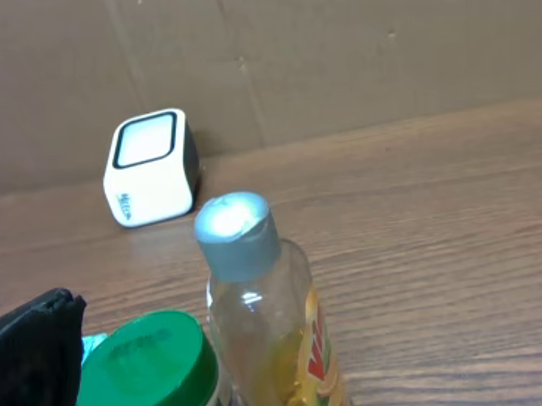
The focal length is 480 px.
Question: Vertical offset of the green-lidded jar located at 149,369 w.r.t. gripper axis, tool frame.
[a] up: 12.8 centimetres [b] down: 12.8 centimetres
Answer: b

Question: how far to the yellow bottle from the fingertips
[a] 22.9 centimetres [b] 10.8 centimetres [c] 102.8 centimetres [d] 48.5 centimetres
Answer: b

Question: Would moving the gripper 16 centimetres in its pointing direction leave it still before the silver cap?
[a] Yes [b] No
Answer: b

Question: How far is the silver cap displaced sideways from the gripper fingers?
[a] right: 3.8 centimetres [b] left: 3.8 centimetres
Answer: b

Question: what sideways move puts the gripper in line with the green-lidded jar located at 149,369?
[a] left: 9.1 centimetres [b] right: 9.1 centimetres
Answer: a

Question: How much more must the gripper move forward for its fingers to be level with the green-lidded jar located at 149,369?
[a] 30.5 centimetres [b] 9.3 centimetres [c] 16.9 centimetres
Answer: b

